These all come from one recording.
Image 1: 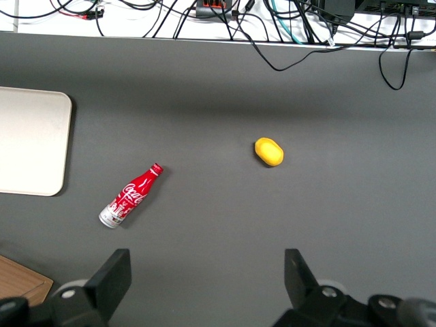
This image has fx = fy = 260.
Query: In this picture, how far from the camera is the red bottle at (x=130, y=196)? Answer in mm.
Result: 636 mm.
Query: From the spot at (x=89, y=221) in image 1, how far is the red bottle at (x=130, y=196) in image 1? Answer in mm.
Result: 146 mm.
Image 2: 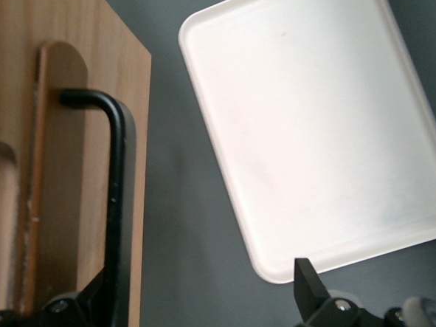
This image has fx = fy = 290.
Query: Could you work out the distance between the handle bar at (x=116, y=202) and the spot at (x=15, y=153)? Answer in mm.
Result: 46 mm.
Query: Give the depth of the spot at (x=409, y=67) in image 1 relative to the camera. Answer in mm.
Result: 736 mm.
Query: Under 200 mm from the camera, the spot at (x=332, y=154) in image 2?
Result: No.
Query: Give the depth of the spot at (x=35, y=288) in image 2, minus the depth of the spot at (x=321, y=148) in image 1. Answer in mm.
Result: -597 mm.
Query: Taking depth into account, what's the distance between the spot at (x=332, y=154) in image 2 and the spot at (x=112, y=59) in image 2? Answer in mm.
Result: 288 mm.
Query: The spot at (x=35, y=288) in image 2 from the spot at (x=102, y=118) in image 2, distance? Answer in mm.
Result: 98 mm.
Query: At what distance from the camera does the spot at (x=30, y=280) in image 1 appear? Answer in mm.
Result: 627 mm.
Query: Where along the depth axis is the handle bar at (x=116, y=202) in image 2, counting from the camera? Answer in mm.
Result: 118 mm.
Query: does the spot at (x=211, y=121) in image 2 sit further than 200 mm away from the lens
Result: Yes.
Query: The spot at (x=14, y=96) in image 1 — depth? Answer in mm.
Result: 676 mm.
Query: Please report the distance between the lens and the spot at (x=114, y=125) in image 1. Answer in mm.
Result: 688 mm.
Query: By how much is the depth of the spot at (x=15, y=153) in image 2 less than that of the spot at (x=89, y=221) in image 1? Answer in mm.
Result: 557 mm.
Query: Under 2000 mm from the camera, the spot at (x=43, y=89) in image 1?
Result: Yes.
